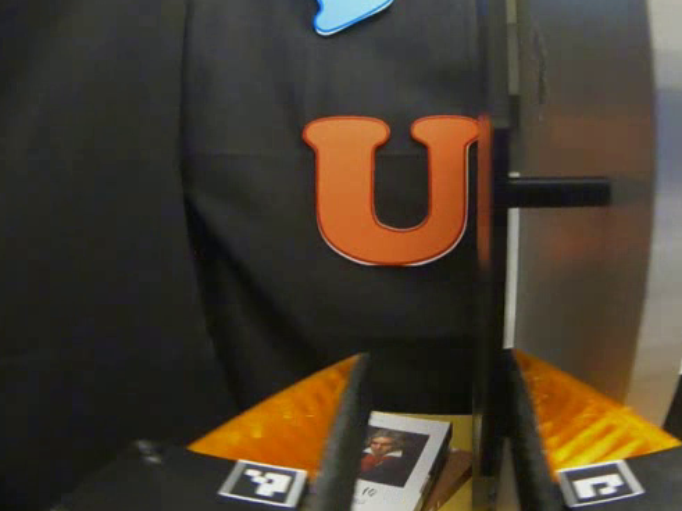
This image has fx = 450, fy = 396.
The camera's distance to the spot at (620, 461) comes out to 7 cm.
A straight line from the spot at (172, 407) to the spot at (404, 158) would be 74 cm long.
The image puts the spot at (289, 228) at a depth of 80 cm.
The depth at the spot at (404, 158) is 71 cm.
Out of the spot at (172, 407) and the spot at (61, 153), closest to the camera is the spot at (61, 153).
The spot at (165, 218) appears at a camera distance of 81 cm.
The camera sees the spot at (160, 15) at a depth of 67 cm.
